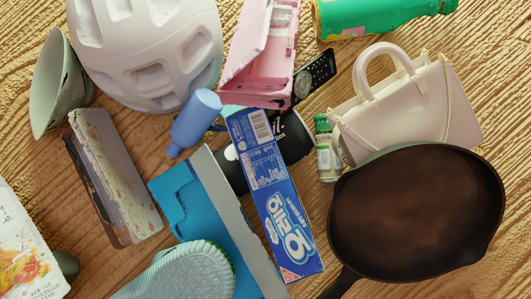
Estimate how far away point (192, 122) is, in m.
0.561
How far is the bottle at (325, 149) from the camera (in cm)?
58.7
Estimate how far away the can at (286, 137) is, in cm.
57.5
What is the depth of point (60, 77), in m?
0.565
